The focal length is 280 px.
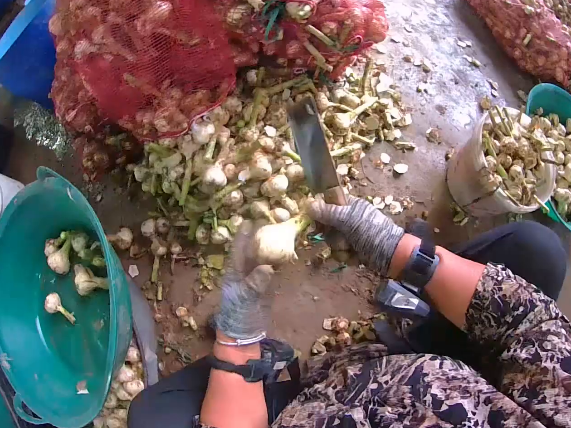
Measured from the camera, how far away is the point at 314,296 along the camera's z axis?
0.709 m

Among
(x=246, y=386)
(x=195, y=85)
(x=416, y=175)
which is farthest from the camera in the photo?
(x=416, y=175)

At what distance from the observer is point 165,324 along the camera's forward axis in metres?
0.729

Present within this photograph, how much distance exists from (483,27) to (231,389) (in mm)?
1445

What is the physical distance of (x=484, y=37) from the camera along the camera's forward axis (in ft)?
2.495

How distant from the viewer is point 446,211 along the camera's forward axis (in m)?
0.709

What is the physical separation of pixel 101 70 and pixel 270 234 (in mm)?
496

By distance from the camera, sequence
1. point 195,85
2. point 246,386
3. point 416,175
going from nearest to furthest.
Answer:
point 246,386 → point 195,85 → point 416,175

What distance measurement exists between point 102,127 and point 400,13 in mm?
1117

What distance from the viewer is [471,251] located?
1.199 feet

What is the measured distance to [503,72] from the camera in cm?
74.5

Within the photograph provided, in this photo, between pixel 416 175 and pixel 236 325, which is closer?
pixel 236 325

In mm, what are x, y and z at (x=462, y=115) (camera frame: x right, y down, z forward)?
(570, -322, 733)

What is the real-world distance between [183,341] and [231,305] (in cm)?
53.4

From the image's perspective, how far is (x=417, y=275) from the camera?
0.953 ft

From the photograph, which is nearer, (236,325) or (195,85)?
(236,325)

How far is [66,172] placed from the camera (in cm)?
90.2

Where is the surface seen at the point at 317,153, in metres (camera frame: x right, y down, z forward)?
(0.043, -0.082, 0.367)

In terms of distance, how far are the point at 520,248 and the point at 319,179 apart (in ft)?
1.063

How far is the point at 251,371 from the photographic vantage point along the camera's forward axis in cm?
32.5

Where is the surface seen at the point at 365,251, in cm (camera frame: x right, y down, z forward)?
(9.6, 4.6, 32.9)

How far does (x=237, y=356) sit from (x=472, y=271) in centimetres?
31.0
